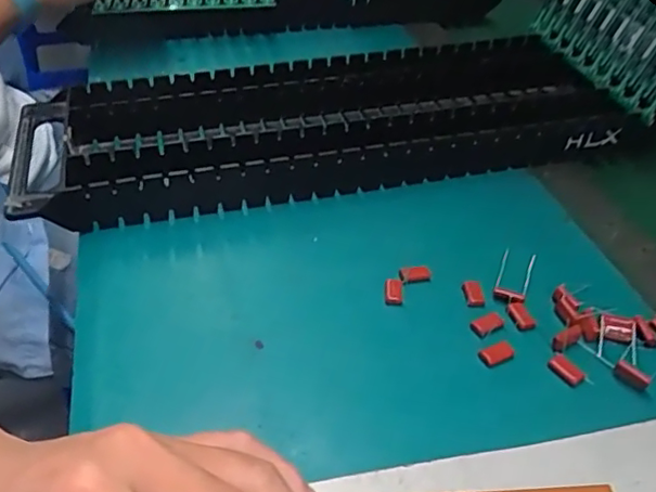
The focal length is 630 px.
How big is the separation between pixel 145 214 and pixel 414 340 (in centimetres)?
18.2

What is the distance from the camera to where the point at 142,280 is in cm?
36.3

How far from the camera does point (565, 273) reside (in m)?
0.36

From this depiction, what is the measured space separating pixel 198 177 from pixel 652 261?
0.27 metres

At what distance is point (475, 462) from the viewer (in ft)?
0.91

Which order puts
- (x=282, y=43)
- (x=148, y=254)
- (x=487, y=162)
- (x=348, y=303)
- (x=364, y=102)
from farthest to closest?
(x=282, y=43) → (x=364, y=102) → (x=487, y=162) → (x=148, y=254) → (x=348, y=303)

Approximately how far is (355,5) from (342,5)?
0.066ft

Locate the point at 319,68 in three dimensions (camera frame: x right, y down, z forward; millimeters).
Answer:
(-7, -136, 485)

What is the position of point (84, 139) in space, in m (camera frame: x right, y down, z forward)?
(-0.174, -0.076, 0.443)

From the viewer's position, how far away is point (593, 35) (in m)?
0.51

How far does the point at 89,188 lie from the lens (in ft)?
1.20

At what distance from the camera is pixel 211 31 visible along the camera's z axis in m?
0.59

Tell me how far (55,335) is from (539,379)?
0.49 meters

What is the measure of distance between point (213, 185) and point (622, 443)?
10.14 inches

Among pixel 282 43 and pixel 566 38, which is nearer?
pixel 566 38

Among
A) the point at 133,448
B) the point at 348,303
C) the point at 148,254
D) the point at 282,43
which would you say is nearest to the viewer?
the point at 133,448

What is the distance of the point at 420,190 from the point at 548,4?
240mm

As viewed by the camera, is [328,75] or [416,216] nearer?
[416,216]

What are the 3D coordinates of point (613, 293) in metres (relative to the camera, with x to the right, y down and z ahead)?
(0.158, 0.026, 0.360)

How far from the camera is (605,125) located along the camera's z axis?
0.45 m

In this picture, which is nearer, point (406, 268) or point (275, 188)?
point (406, 268)

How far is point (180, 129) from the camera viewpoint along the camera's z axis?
1.503ft

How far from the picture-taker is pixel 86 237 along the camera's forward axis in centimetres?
38.2
